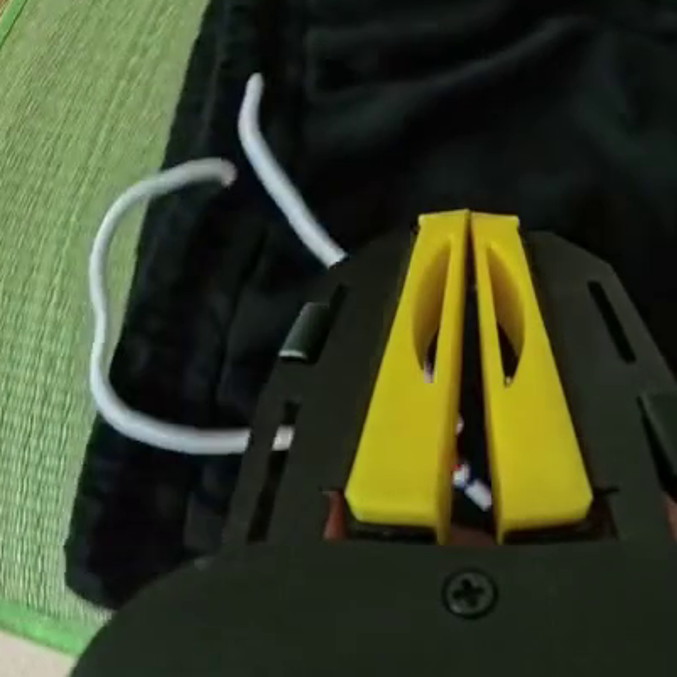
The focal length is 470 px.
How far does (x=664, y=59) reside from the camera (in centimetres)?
27.4

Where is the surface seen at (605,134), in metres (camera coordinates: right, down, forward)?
(0.181, -0.138, 0.269)

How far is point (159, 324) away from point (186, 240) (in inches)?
1.69

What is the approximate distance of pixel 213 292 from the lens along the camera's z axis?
0.24m

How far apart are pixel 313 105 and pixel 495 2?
158 mm

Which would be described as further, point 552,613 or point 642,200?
point 642,200

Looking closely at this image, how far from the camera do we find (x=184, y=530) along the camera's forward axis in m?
0.23

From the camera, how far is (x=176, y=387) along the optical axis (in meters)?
0.23

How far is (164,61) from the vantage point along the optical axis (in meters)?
0.27

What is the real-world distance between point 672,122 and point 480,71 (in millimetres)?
168

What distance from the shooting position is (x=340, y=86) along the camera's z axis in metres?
0.25

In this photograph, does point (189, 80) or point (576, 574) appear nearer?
point (576, 574)

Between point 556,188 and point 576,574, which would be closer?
point 576,574

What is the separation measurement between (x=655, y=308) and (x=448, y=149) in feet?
0.55

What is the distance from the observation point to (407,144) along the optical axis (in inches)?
10.05

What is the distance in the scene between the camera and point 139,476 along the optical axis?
22.7 cm

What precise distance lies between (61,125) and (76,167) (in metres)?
0.03

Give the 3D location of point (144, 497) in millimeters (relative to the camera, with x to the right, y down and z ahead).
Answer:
(-97, 79, 227)

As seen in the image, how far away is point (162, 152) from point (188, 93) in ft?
0.12

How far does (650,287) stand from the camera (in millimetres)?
258

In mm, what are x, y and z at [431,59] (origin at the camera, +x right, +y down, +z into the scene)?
(52, -174, 260)
